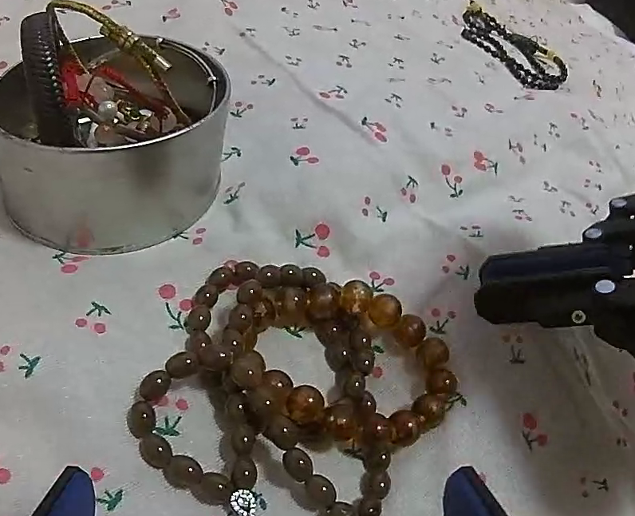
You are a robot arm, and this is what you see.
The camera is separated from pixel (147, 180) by 0.158 m.
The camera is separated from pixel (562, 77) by 0.363 m.
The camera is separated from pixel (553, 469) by 0.152 m.
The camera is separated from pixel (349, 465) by 0.136 m.
